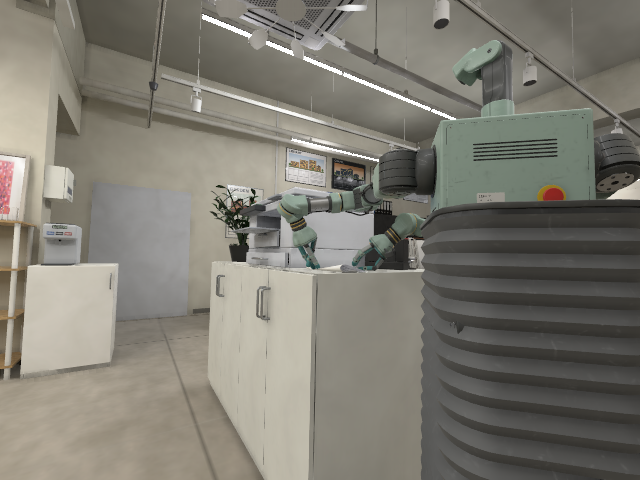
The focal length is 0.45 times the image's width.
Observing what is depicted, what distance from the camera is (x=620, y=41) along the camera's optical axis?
3.768 m

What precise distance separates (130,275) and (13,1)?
2921 millimetres

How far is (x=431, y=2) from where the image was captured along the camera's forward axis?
3.247 meters

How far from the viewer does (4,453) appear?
53.12 inches

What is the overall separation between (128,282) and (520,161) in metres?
4.627

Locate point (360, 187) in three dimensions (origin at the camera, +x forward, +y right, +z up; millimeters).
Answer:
(1032, 139, 180)

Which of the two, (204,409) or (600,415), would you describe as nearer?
(600,415)

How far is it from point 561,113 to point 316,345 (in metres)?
0.818

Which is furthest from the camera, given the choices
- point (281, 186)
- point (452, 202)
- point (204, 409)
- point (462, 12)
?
point (281, 186)

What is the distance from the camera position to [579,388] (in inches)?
17.02

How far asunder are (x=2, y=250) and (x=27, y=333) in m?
0.767

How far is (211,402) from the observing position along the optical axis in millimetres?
1847

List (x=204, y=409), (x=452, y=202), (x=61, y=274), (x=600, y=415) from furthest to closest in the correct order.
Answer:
(x=61, y=274)
(x=204, y=409)
(x=452, y=202)
(x=600, y=415)

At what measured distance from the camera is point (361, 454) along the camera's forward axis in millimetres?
1000

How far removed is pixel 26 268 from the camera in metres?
2.294

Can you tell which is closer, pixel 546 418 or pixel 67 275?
pixel 546 418

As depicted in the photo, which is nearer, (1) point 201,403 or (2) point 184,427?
(2) point 184,427

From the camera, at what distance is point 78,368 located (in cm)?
228.8

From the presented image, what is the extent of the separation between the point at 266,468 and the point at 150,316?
3682 millimetres

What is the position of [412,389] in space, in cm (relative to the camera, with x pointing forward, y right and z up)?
(113.6, 35.0, -56.6)

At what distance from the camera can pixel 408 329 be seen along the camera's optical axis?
3.726 ft

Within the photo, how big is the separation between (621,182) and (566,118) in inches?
7.69

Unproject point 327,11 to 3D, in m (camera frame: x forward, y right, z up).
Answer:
(2.167, 0.054, 1.649)
